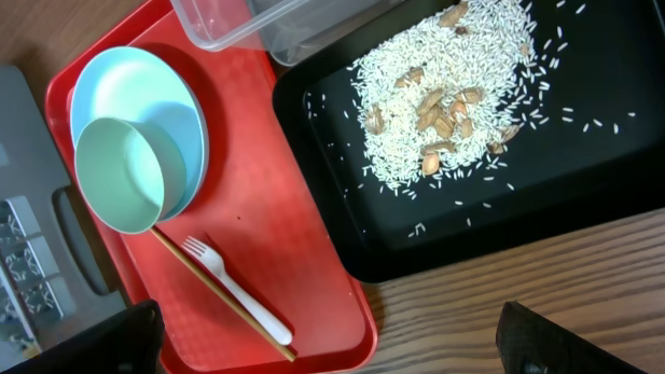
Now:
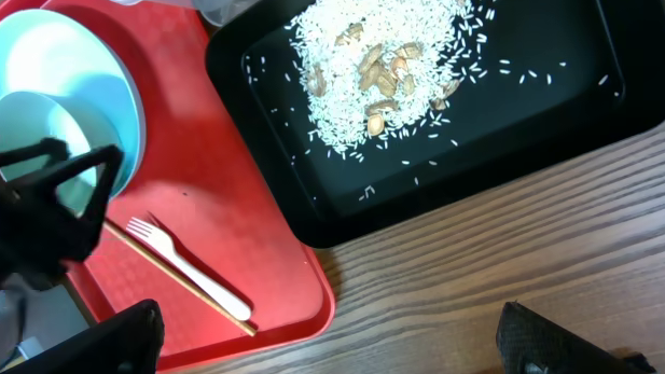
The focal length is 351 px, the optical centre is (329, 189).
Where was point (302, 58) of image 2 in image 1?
[361, 97]
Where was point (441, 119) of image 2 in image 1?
[498, 162]
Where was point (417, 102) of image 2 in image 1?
[474, 145]
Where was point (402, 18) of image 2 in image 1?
[463, 64]
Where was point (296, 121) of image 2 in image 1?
[352, 156]
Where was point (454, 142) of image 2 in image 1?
[510, 186]
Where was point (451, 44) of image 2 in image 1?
[511, 91]
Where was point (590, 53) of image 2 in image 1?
[662, 104]
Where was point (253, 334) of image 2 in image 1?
[292, 360]
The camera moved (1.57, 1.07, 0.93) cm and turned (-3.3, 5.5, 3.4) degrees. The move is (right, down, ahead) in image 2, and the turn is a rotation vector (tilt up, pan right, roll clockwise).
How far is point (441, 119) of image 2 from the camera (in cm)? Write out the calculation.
Match in image 1: (498, 162)
Lens distortion: small
Without the rotation = (498, 162) rotated by (3.3, -5.5, -3.4) degrees = (457, 134)
Shift in x = 457 - 441 = 16 px
Pixels from centre = 457 - 329 = 128 px
Depth = (focal length × move right - pixels from centre × move ahead) / shift = (351 × 1.57 - 128 × 0.93) / 16 = (551.07 - 119.04) / 16 = 432.03 / 16 = 27.0 cm
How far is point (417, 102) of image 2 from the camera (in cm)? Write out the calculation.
Match in image 1: (474, 145)
Lens distortion: small
Without the rotation = (474, 145) rotated by (3.3, -5.5, -3.4) degrees = (434, 119)
Shift in x = 434 - 417 = 17 px
Pixels from centre = 434 - 329 = 105 px
Depth = (focal length × move right - pixels from centre × move ahead) / shift = (351 × 1.57 - 105 × 0.93) / 17 = (551.07 - 97.65) / 17 = 453.42 / 17 = 26.7 cm
